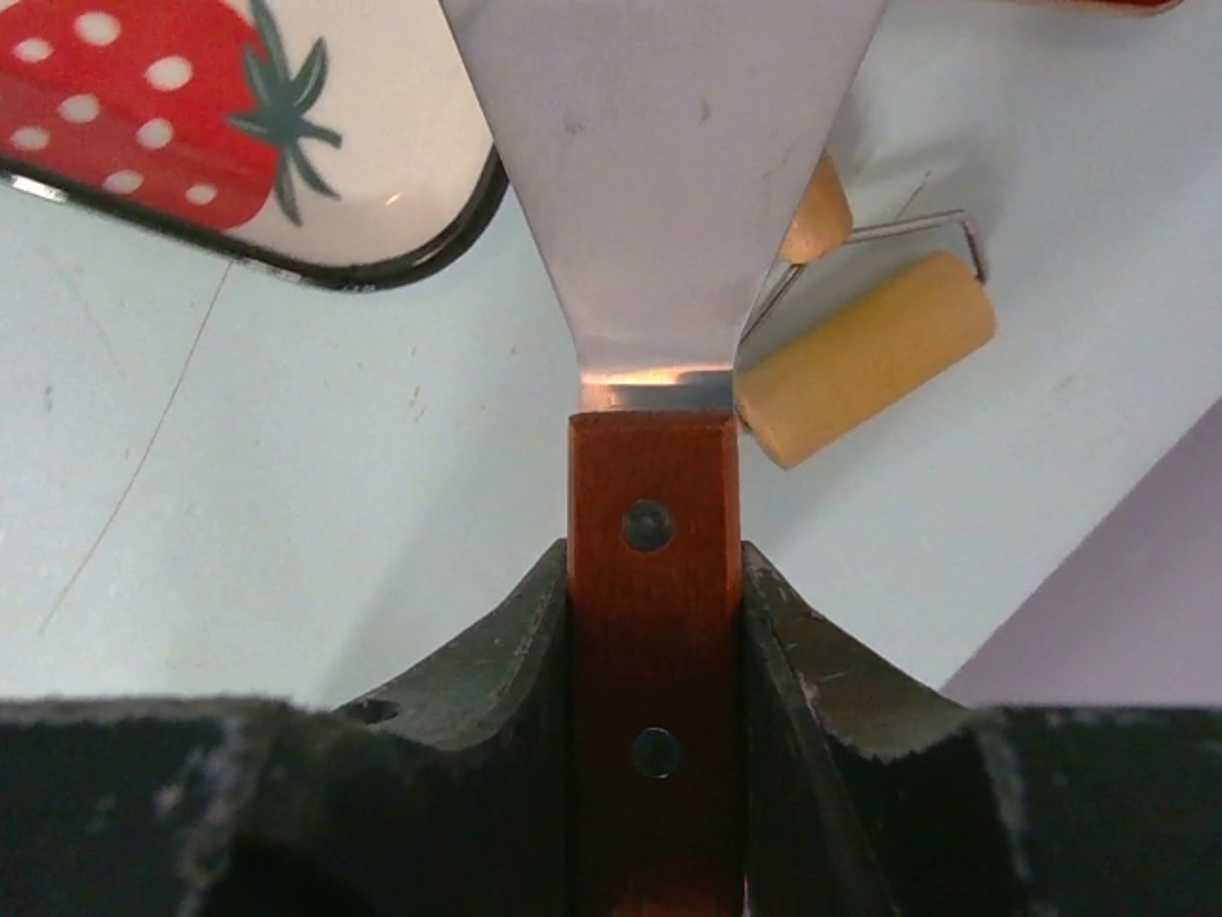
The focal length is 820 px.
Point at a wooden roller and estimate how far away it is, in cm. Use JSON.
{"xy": [919, 323], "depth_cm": 29.4}
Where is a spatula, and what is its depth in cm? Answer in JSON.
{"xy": [661, 100], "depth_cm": 9.5}
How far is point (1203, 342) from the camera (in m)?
0.400
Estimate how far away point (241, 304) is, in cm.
24.6
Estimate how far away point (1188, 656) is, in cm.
43.7
